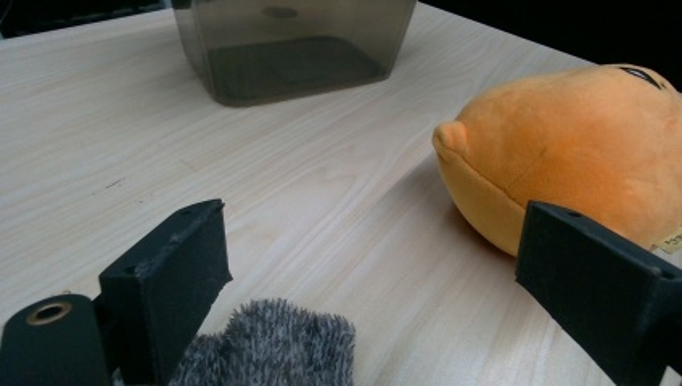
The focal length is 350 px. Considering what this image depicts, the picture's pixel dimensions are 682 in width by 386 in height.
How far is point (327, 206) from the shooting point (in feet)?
0.777

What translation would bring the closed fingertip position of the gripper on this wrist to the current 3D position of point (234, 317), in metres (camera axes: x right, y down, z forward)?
(-0.056, 0.047, 0.039)

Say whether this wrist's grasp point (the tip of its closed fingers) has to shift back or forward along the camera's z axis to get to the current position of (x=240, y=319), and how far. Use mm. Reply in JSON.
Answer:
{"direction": "forward", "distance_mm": 35}

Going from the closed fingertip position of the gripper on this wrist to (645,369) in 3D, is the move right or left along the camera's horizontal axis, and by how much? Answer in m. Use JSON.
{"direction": "right", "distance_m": 0.046}

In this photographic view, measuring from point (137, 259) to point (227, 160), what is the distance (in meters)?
0.201

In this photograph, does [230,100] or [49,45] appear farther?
[49,45]

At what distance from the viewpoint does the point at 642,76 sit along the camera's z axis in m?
0.184

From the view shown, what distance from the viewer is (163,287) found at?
0.217ft

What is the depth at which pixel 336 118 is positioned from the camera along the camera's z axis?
12.41 inches

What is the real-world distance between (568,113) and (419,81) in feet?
0.769

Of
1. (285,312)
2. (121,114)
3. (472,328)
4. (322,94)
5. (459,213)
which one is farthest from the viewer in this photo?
(322,94)

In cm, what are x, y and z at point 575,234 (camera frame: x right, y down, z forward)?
(5.1, 0.9, 7.6)

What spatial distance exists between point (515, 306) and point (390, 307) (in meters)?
0.074

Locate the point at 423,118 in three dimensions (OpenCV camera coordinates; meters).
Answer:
(0.079, -0.072, 0.334)

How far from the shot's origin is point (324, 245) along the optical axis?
21.4 cm

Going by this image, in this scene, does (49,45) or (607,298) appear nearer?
(607,298)

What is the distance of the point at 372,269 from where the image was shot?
206 mm

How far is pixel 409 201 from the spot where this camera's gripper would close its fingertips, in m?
0.142

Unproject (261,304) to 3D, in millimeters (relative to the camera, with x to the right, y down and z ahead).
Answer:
(-35, 49, 152)

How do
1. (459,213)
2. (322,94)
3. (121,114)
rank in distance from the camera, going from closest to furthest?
(459,213) → (121,114) → (322,94)

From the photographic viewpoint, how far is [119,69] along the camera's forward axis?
32.8 centimetres

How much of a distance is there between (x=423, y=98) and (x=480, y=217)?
0.640ft

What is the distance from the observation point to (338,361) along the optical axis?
0.499 feet

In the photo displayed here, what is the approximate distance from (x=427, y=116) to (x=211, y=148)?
0.652ft

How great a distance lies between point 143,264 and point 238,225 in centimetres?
15.6

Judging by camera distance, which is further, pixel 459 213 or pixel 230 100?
pixel 230 100

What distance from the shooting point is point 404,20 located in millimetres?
333
